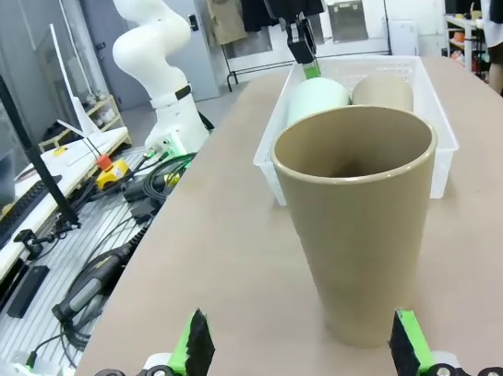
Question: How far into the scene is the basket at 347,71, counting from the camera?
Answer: About 0.516 m.

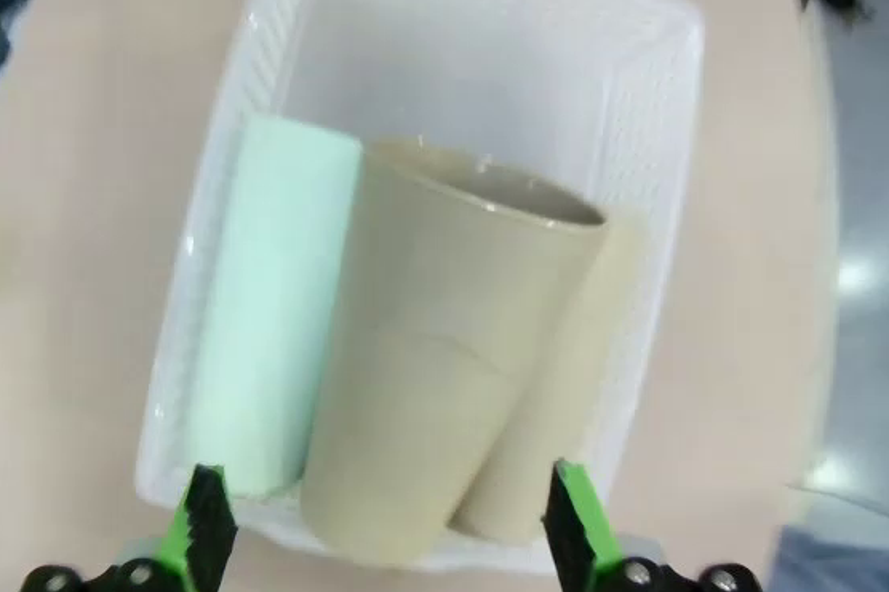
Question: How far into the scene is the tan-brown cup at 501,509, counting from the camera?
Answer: About 0.247 m.

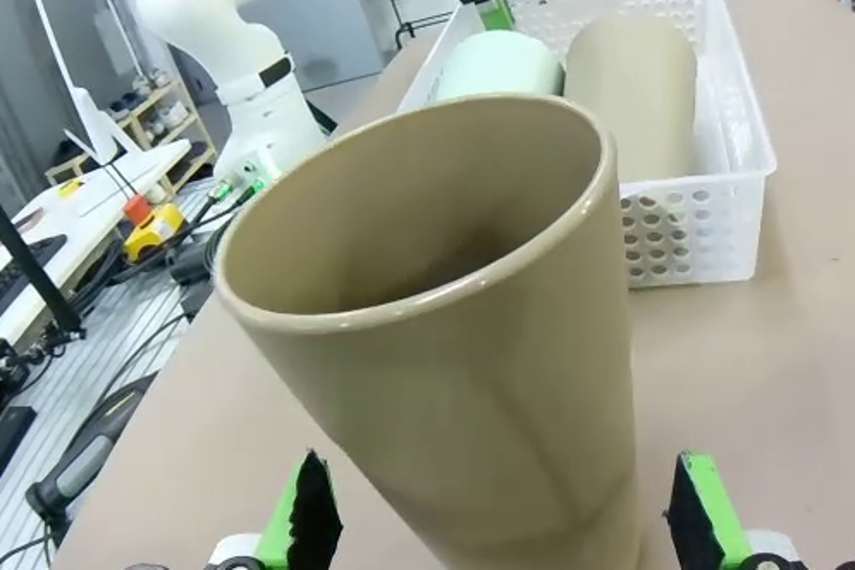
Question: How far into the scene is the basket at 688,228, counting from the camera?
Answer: About 0.281 m.

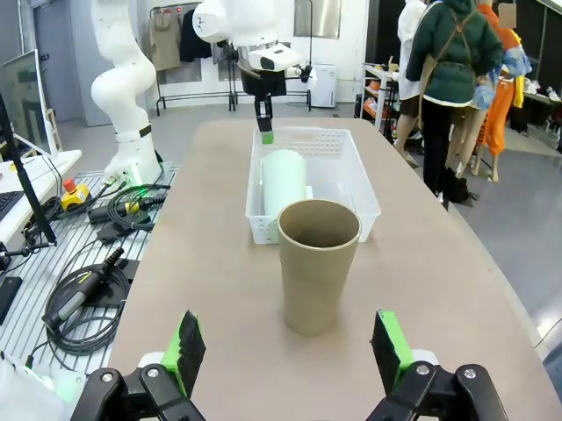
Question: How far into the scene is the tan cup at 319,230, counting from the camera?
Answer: About 0.374 m.

